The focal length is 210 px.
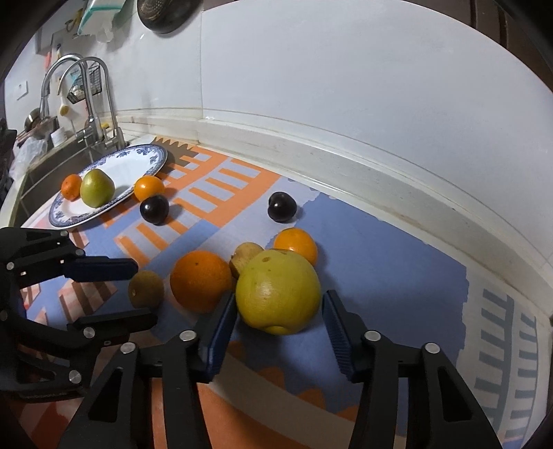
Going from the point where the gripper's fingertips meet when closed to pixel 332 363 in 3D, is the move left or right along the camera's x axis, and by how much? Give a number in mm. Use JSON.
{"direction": "right", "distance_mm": 31}

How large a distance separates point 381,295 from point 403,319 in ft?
0.087

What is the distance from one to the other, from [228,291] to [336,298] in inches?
2.31

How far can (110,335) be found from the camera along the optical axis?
0.080 m

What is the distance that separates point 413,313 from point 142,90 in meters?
0.633

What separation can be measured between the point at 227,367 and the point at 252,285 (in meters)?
0.056

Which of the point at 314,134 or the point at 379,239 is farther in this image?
the point at 314,134

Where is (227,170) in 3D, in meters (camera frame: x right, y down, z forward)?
(-0.066, -0.085, 0.254)

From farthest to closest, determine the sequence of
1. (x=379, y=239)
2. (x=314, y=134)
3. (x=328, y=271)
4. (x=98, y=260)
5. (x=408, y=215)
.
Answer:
(x=314, y=134) → (x=408, y=215) → (x=379, y=239) → (x=328, y=271) → (x=98, y=260)

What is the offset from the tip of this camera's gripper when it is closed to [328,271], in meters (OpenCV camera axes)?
(0.037, -0.010, 0.031)

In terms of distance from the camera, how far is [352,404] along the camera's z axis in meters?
0.092

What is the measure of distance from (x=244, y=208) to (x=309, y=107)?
141 millimetres

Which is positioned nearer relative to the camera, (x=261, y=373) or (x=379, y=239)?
(x=261, y=373)

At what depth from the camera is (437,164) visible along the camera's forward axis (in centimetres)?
16.9

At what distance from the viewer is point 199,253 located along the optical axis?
0.409 feet

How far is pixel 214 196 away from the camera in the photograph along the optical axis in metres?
0.218

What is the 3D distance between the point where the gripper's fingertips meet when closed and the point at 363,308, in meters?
0.062

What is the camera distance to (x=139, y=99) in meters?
0.364

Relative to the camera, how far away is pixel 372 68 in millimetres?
147

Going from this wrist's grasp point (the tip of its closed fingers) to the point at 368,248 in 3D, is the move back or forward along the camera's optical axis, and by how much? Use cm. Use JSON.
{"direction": "forward", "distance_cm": 4.8}

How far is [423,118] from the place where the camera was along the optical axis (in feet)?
0.493

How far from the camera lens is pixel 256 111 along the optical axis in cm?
25.3

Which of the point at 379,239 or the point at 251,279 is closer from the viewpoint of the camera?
the point at 251,279

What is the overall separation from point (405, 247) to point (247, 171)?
198mm

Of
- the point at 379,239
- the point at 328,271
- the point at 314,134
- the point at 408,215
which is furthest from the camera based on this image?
the point at 314,134

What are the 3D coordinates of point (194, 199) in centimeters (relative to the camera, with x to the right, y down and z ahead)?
(-9.2, -4.1, 21.3)

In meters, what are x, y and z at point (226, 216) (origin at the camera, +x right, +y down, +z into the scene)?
(-0.050, -0.021, 0.198)
